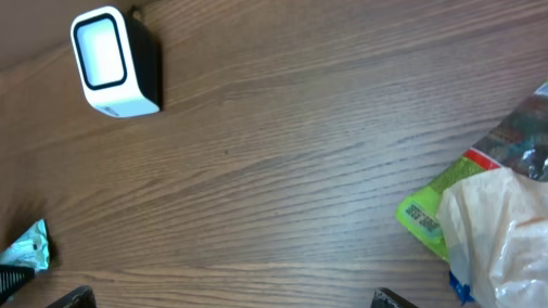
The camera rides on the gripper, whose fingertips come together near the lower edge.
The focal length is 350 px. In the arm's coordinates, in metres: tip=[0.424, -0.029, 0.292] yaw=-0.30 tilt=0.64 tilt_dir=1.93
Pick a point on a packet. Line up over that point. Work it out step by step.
Packet: at (522, 145)
Going straight down, the gripper lands at: (352, 227)
Gap right in the picture ≈ 0.135 m
Gap up in the picture ≈ 0.072 m
Picture right, in the arm's axes = (cos(yaw), sin(yaw)) = (cos(-0.30), sin(-0.30)) = (0.955, -0.296)
Picture up, in the arm's axes = (-sin(yaw), cos(yaw)) = (0.296, 0.955)
Move = gap right × picture right + gap up × picture up = 0.135 × (0.955, -0.296) + 0.072 × (0.296, 0.955) = (0.150, 0.029) m
Goal = tip + move = (0.424, -0.029) + (0.150, 0.029) = (0.574, 0.000) m
Distance to move = √(0.150² + 0.029²) = 0.153 m
Lined up before moving (within 0.02 m)? 0.153 ≥ 0.02, so no
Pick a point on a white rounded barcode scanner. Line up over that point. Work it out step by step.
White rounded barcode scanner: at (115, 45)
Going straight down, the gripper lands at: (352, 227)
Gap right in the picture ≈ -0.262 m
Gap up in the picture ≈ 0.215 m
Picture right, in the arm's axes = (cos(yaw), sin(yaw)) = (cos(-0.30), sin(-0.30)) = (0.955, -0.296)
Picture up, in the arm's axes = (-sin(yaw), cos(yaw)) = (0.296, 0.955)
Move = gap right × picture right + gap up × picture up = -0.262 × (0.955, -0.296) + 0.215 × (0.296, 0.955) = (-0.187, 0.283) m
Goal = tip + move = (0.424, -0.029) + (-0.187, 0.283) = (0.237, 0.254) m
Distance to move = √((-0.187)² + 0.283²) = 0.339 m
Lined up before moving (within 0.02 m)? 0.339 ≥ 0.02, so no
